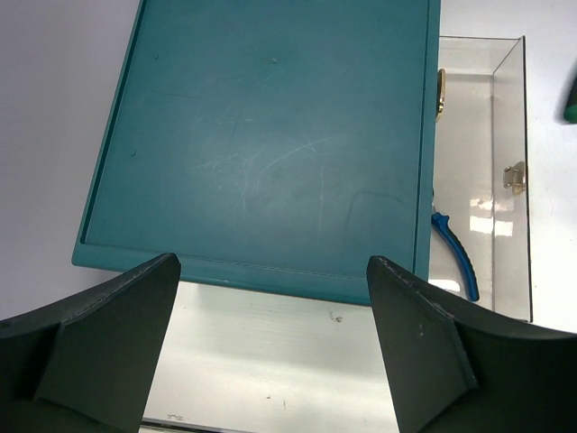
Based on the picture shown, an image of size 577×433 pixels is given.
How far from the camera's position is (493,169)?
43.8 centimetres

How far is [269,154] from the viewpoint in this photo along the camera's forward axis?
230 mm

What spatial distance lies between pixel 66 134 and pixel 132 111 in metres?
0.28

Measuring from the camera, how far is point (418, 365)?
96 millimetres

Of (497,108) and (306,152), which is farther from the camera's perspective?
(497,108)

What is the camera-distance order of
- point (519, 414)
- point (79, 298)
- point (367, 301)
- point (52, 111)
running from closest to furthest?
1. point (519, 414)
2. point (79, 298)
3. point (367, 301)
4. point (52, 111)

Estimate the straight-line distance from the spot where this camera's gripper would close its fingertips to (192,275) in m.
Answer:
0.09

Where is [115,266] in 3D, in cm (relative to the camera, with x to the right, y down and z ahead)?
(-10.8, 2.8, 22.4)

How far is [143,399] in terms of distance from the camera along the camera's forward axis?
0.379 feet

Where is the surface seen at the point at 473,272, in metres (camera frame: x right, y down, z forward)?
(0.219, 0.058, 0.404)

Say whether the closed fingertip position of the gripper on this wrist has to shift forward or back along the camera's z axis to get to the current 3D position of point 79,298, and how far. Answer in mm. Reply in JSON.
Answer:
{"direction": "back", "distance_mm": 56}

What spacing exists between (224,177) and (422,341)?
0.17 meters

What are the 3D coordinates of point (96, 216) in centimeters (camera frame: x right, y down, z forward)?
(-12.5, -0.4, 23.4)

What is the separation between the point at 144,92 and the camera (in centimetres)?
25.2

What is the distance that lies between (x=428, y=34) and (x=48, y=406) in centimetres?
27.2

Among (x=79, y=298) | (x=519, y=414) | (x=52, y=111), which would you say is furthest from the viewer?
(x=52, y=111)

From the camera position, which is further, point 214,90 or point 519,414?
point 214,90

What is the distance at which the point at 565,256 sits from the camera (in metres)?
0.40

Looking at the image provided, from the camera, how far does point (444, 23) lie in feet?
1.61

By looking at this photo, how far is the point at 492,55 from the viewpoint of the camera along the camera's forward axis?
0.47 meters

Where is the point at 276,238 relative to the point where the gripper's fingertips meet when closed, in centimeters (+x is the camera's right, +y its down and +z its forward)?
(0.0, -0.7, 6.8)

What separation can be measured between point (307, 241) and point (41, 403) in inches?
6.33

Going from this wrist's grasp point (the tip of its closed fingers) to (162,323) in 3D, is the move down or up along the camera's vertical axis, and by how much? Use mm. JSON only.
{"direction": "down", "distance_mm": 21}

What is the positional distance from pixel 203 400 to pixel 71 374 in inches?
15.60

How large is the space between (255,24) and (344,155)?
12.1 cm

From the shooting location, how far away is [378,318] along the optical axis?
0.14 m

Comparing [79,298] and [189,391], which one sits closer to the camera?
[79,298]
